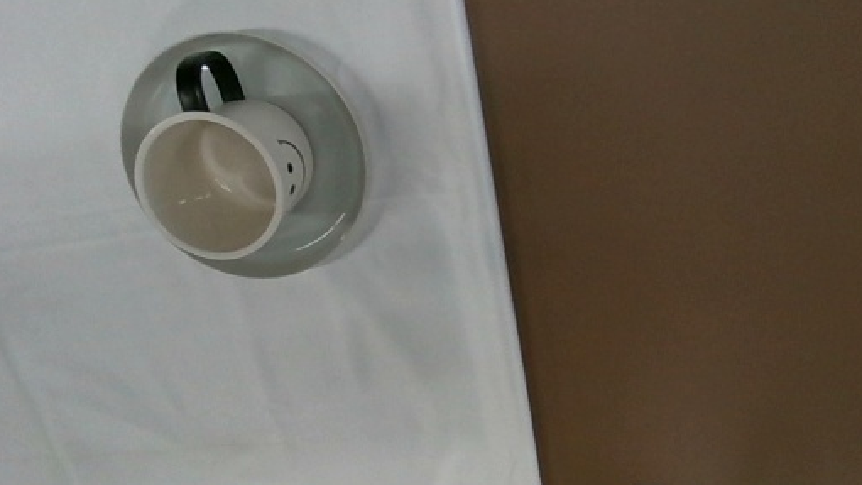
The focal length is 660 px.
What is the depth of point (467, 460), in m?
0.59
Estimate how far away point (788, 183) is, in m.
0.48
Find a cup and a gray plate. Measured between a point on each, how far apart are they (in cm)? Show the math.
Cup: pixel (220, 174), depth ~ 49.2 cm
Gray plate: pixel (272, 75), depth ~ 46.2 cm
Difference across the image ~ 8.3 cm
Depth difference = 49.2 - 46.2 = 3.0 cm
Distance = sqrt(difference across the image**2 + depth difference**2) = sqrt(8.3**2 + 3.0**2) = 8.8 cm
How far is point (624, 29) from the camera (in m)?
0.44
